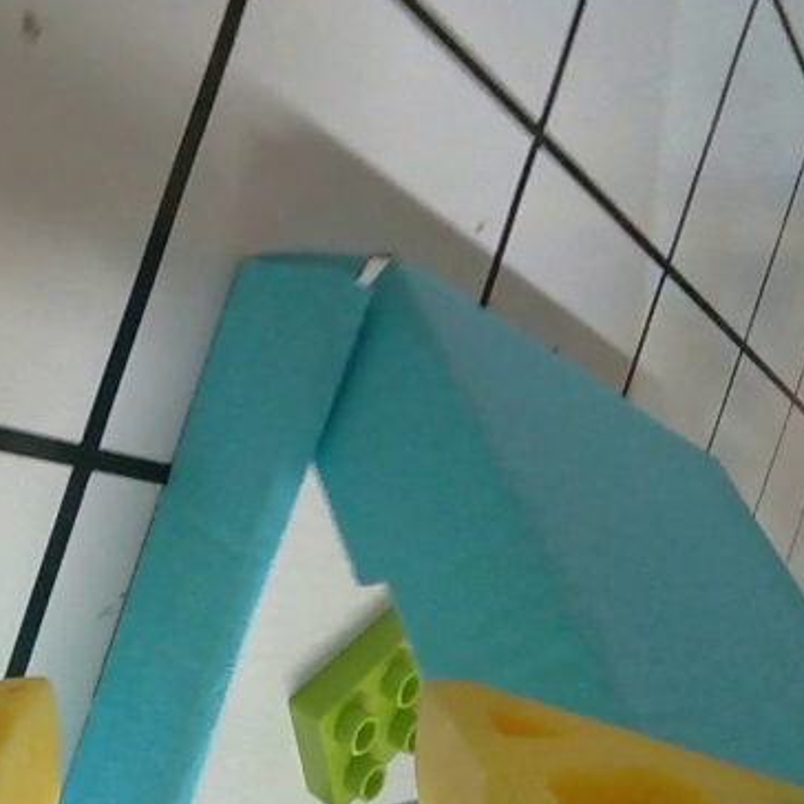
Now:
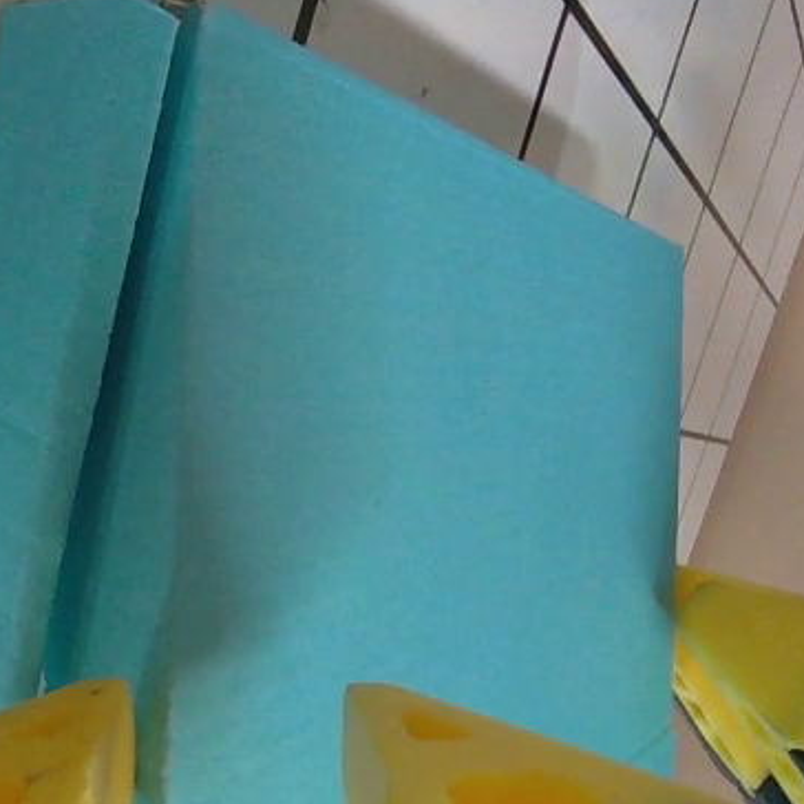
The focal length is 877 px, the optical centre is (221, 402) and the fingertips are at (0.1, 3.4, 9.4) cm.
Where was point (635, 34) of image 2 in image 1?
[719, 281]
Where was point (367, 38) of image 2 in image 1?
[516, 306]
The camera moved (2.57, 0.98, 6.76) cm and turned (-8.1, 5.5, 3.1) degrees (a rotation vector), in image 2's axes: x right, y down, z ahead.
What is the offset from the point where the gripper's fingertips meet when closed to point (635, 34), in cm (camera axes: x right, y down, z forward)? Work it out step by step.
In image 1: (719, 281)
Lens distortion: small
Corrected for the turn = (719, 281) rotated by (8.1, -5.5, -3.1) degrees = (616, 136)
Parallax in y = 136 - 34 = 102 px
Pixels from centre = 136 - 402 = -266 px
Depth = (focal length · move down - pixels from centre · move ahead) / parallax = (877 · 0.98 - (-266) · 6.76) / 102 = (859.46 - (-1798.16)) / 102 = 2657.62 / 102 = 26.1 cm
Right of the camera ≈ 12.5 cm
Down from the camera ≈ -11.1 cm
From the fingertips = (right, down, depth) - fingertips = (12.5, -11.1, 26.1) - (0.1, 3.4, 9.4) = (12.4, -14.5, 16.7) cm
Would closing now pinch that exact spot? no
